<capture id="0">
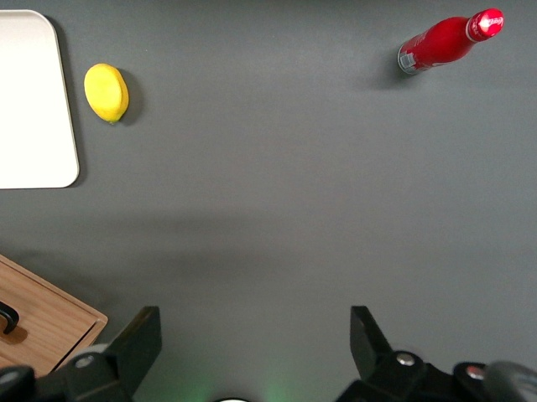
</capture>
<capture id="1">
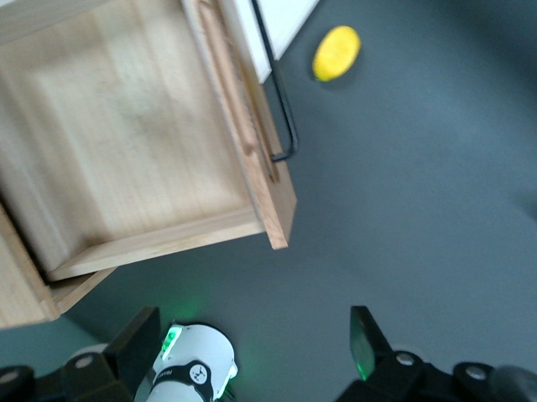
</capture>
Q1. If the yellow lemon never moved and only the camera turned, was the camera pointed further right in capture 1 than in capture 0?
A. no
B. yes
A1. A.

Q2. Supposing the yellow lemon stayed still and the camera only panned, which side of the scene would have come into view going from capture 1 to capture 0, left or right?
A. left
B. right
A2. B.

